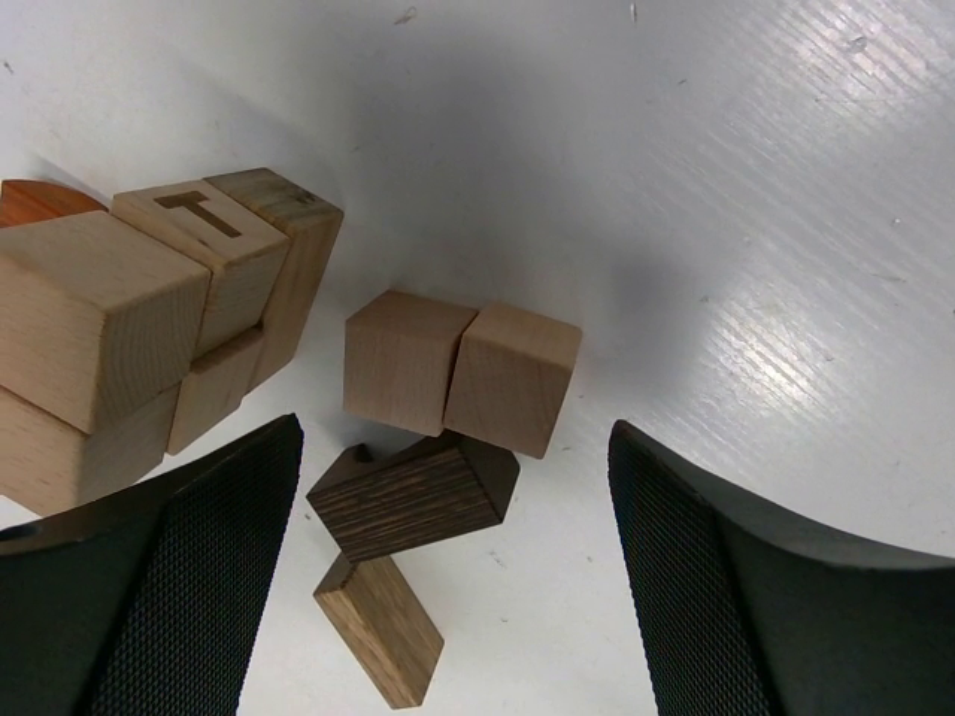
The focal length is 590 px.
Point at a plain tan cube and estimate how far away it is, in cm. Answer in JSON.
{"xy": [403, 339], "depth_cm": 15.7}
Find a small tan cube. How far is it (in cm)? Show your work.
Location: (190, 215)
Opposite edges: (176, 184), (256, 325)
Size in pixels = √((256 - 176)² + (325 - 184)²) = 162 px
Actual size ≈ 4.0 cm
Distance = focal length × actual size / size in pixels = 590 × 4.0 / 162 = 14.6 cm
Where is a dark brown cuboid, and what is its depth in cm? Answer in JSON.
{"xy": [445, 488], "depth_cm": 17.4}
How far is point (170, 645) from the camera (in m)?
0.09
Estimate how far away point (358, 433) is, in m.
0.21
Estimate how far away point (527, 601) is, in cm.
22.2
